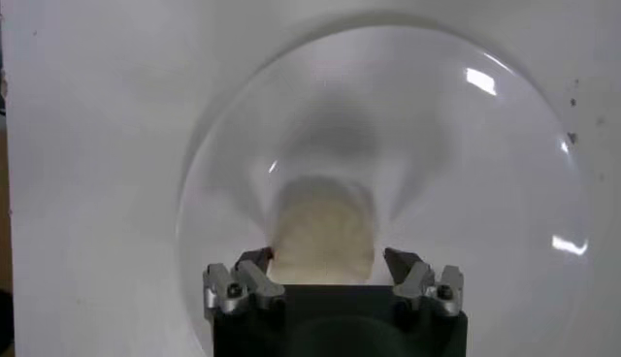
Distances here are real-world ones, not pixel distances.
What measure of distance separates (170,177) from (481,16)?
277 mm

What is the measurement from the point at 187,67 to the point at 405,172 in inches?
7.32

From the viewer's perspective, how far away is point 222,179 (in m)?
0.23

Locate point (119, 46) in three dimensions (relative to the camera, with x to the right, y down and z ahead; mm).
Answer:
(-144, -99, 233)

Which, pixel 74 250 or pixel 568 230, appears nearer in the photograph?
pixel 74 250

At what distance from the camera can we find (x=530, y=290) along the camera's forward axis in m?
0.27

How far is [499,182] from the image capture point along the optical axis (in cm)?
26.2

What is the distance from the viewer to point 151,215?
0.24 metres

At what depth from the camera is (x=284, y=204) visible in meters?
0.25

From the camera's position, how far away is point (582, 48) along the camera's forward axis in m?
0.26

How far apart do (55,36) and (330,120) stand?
0.686 feet

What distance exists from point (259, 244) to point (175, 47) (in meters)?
0.17

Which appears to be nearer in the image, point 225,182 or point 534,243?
point 225,182

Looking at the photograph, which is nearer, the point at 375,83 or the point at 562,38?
the point at 375,83

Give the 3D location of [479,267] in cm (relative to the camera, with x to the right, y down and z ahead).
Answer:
(14.0, 7.4, 26.8)

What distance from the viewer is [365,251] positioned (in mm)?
267

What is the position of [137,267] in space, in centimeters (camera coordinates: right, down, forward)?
(-13.9, 6.9, 24.8)

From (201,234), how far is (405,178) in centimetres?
16.3

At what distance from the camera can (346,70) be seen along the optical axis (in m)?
0.23

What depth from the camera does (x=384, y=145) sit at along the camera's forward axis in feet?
0.82

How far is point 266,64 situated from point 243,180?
0.298 ft
